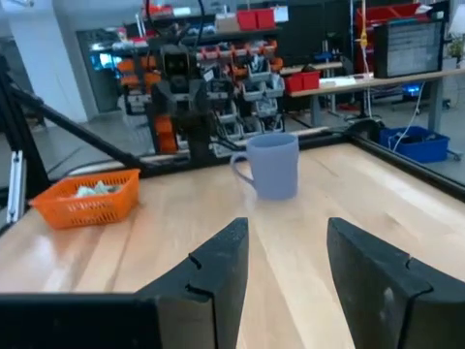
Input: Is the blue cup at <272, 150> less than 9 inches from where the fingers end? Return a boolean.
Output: False
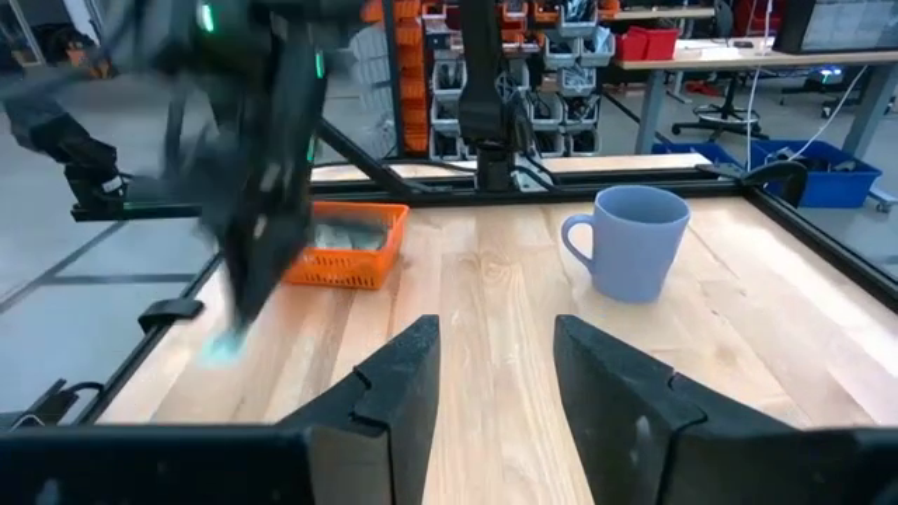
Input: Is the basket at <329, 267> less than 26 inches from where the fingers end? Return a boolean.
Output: True
